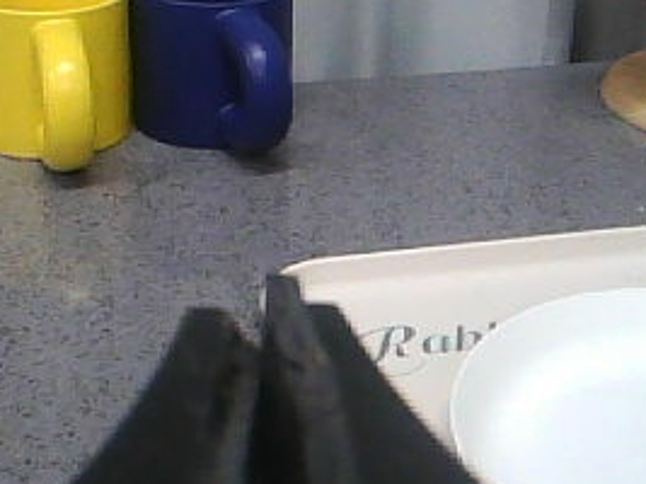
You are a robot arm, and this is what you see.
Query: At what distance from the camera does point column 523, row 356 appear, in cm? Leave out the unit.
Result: 44.1
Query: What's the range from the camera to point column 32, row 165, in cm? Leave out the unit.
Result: 60.3
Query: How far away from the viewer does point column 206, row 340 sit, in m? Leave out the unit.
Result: 0.111
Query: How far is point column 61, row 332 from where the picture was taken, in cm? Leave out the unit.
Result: 46.8
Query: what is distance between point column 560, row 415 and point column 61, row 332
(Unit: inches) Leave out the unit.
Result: 7.5
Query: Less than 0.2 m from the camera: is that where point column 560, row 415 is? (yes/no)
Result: No.
